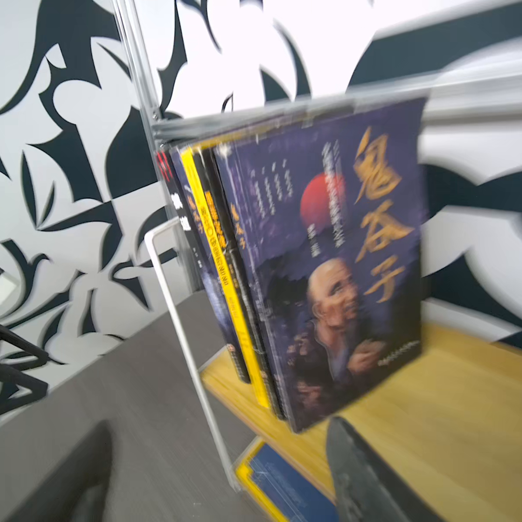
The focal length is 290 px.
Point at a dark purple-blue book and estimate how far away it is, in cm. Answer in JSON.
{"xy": [324, 182], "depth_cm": 19.7}
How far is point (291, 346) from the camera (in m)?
0.215
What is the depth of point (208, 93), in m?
0.518
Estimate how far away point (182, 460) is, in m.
0.438
